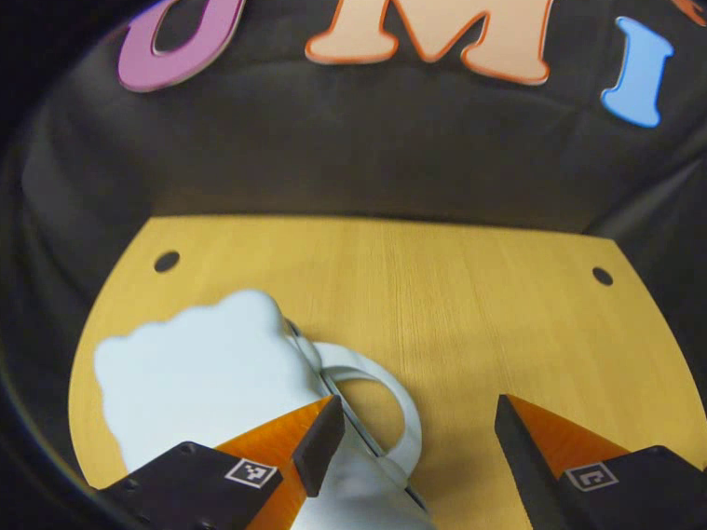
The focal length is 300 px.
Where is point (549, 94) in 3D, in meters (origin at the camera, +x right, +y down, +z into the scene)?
(0.274, -0.314, 0.316)

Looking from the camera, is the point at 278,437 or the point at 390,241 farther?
the point at 390,241

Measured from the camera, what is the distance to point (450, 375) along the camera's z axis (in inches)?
12.73

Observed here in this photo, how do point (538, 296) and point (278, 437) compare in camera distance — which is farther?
point (538, 296)

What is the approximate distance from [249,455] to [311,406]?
51 mm

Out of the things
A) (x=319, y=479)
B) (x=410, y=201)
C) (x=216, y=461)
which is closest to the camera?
(x=216, y=461)

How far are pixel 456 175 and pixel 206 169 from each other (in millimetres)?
439

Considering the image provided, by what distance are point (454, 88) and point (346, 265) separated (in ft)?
1.139

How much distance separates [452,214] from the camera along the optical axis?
536 mm

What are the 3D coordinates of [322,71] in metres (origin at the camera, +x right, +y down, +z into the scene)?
(-0.063, -0.299, 0.329)

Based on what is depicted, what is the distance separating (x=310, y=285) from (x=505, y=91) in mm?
441

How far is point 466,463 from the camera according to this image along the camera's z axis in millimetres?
235

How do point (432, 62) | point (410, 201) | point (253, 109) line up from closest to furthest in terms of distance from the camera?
1. point (432, 62)
2. point (253, 109)
3. point (410, 201)

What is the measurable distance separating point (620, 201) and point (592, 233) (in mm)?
117

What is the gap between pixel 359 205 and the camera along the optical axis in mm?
531

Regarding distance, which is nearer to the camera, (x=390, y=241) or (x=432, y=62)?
(x=432, y=62)

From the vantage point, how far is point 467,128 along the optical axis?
0.389 metres

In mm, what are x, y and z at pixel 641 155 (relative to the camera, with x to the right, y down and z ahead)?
(537, -272, 340)

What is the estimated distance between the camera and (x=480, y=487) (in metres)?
0.209

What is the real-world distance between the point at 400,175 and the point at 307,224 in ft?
0.645

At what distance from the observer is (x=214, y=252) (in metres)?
0.502

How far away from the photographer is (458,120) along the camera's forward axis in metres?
0.380

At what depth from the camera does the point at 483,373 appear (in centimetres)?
32.2
